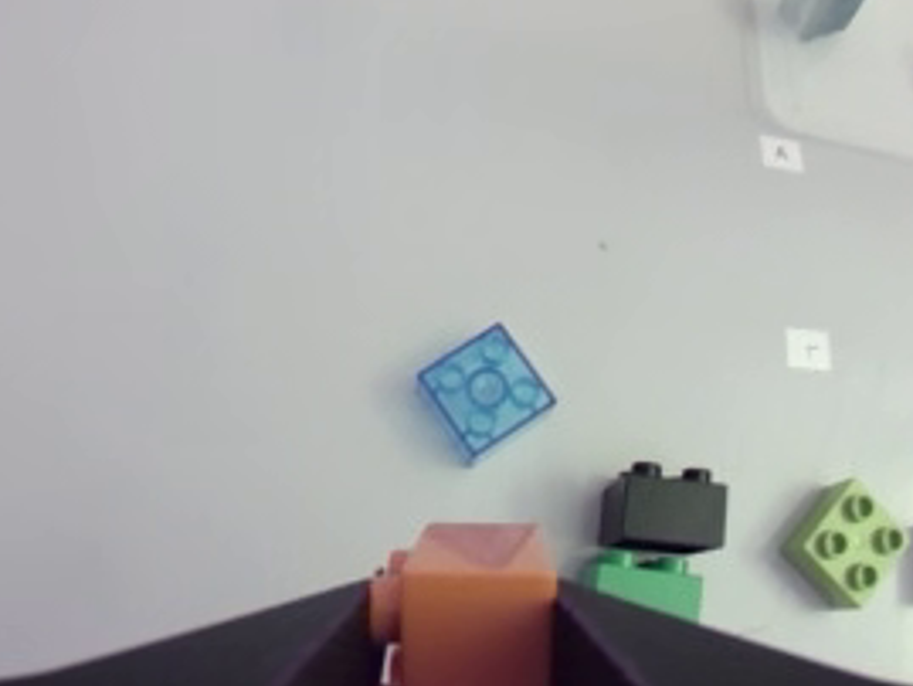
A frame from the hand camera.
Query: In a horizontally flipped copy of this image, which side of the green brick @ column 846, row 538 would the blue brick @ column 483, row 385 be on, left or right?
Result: Right.
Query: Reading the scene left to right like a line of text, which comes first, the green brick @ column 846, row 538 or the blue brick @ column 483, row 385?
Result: The blue brick.
